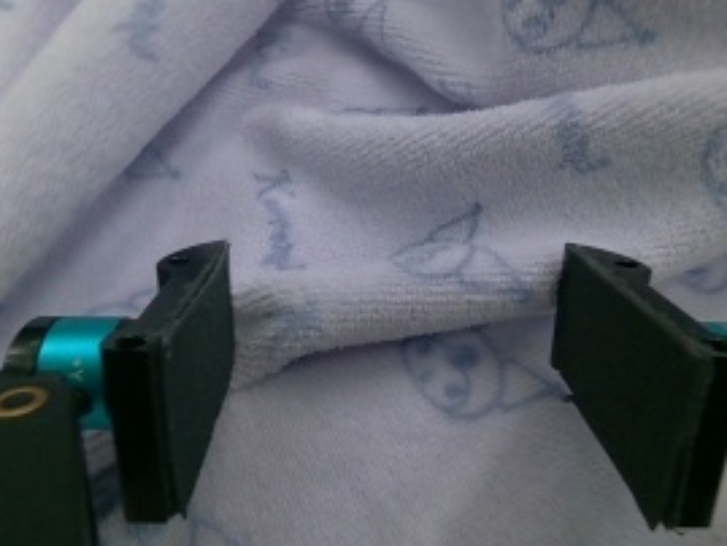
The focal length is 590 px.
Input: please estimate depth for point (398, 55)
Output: Roughly 15.5 centimetres.
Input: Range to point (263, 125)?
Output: Roughly 14.6 centimetres.
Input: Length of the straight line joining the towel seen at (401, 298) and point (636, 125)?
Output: Roughly 5.5 centimetres.
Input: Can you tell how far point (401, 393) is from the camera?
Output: Roughly 12.5 centimetres.
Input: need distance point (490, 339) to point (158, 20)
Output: Roughly 11.1 centimetres.
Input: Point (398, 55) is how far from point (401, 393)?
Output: Roughly 8.9 centimetres.
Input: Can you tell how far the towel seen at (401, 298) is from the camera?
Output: Roughly 11.3 centimetres.
